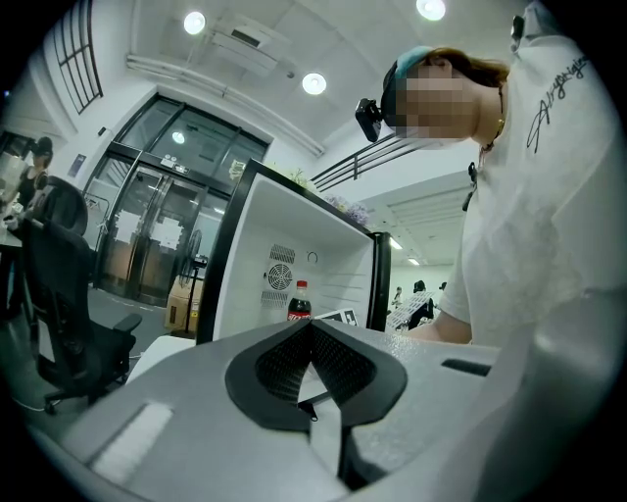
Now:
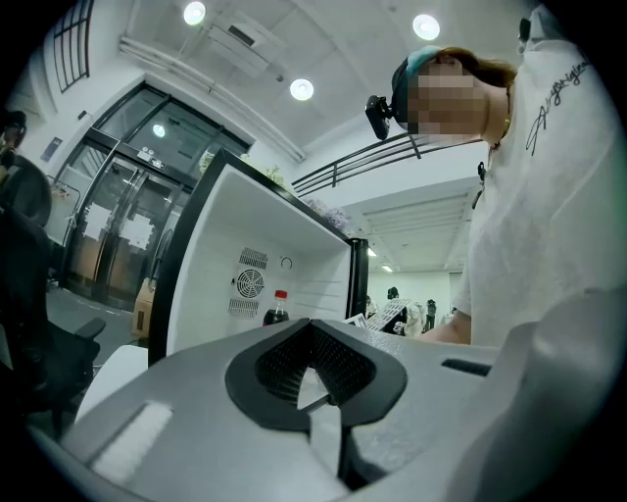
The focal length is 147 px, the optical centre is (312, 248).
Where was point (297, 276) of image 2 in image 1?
[322, 270]
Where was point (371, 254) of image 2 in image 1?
[397, 247]
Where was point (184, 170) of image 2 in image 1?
[208, 173]
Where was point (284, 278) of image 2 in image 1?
[311, 272]
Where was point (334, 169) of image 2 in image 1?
[355, 161]
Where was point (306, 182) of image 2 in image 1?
[326, 177]
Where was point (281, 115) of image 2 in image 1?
[296, 111]
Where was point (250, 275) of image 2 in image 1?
[279, 269]
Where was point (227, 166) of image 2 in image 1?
[258, 175]
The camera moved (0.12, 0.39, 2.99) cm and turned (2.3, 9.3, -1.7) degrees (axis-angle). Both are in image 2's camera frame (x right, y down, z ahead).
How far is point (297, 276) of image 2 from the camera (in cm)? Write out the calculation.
Match in image 1: (322, 270)
Lens distortion: small
Without the rotation = (322, 270) rotated by (-2.3, -9.3, 1.7) degrees = (297, 276)
Disparity in x = 297 − 297 = 0 px, too small to triangulate
Depth ≈ 53.0 cm
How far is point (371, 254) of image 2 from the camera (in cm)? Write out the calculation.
Match in image 1: (397, 247)
Lens distortion: too large to triangulate
Depth ≈ 424.1 cm
